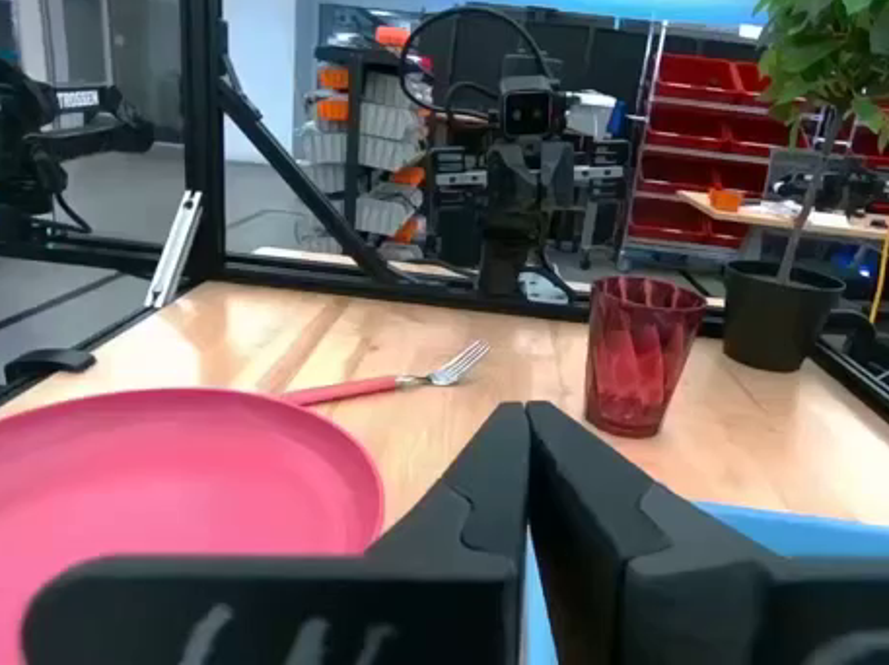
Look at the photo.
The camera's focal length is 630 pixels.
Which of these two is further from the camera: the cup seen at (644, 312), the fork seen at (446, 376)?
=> fork
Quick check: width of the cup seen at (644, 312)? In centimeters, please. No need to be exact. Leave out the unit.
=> 7
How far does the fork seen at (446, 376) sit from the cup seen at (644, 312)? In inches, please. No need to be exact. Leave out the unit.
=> 7
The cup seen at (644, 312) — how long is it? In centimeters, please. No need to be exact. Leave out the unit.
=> 13
